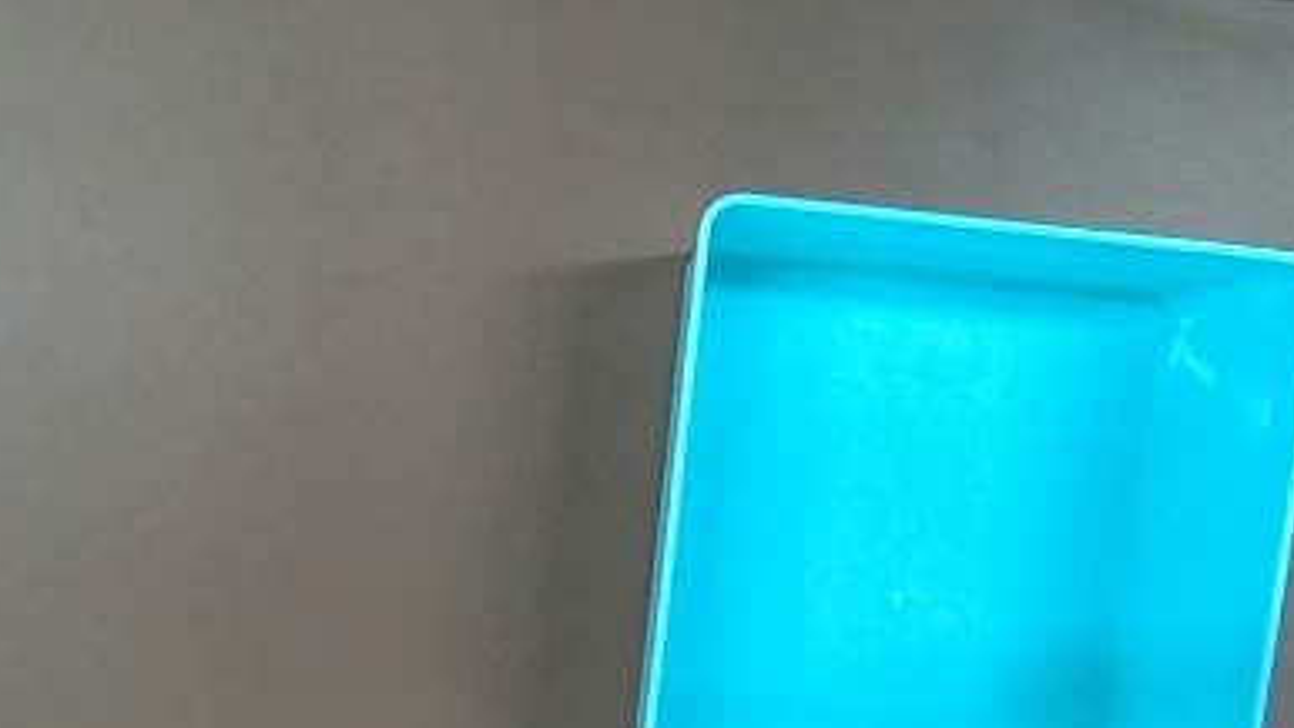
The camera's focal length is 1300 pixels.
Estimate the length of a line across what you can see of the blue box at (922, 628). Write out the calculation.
Physical span ≈ 24.8 cm
Edges: (656, 598), (1269, 667)
Span in the image = sqrt((1269 - 656)^2 + (667 - 598)^2) = 617 px
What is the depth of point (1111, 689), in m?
0.599
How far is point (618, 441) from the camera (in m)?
0.589
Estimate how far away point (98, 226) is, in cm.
57.9
